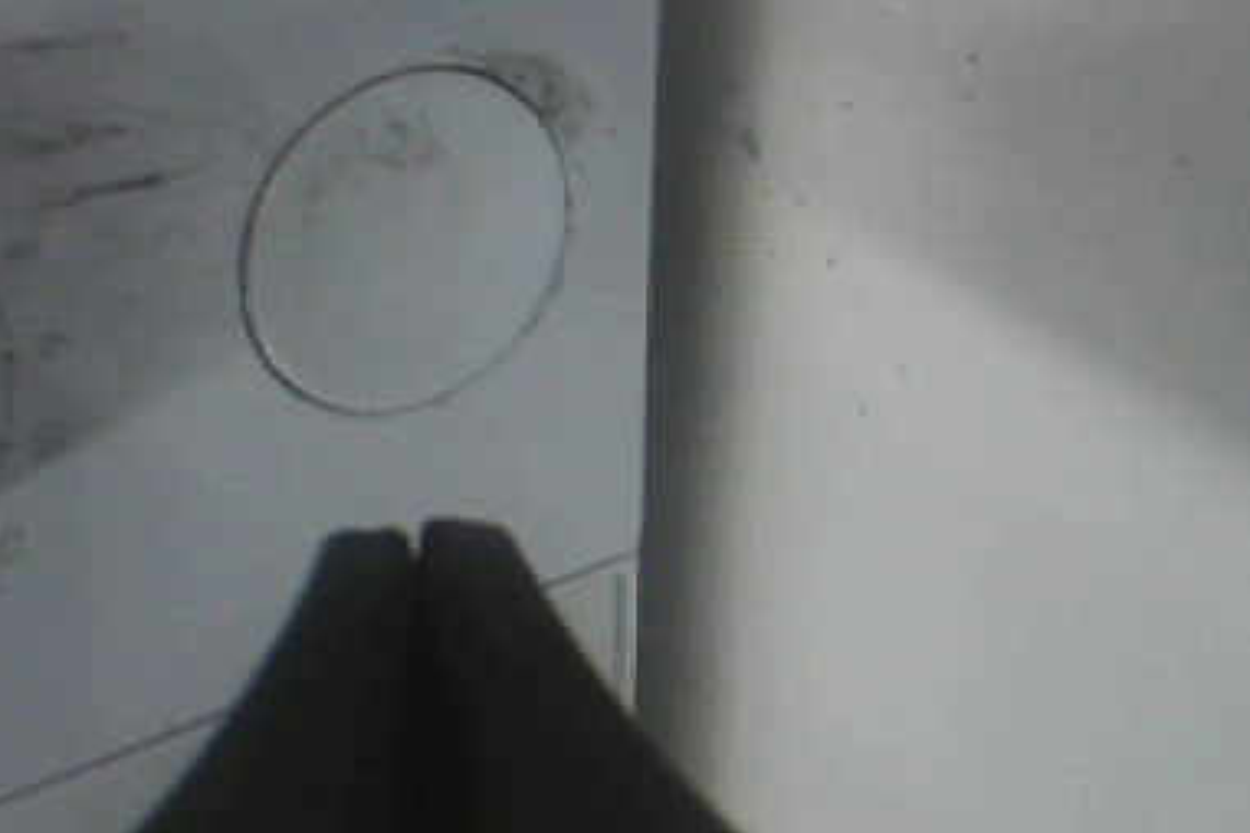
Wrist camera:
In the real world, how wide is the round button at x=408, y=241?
36 millimetres.

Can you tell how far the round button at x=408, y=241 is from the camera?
155 millimetres.

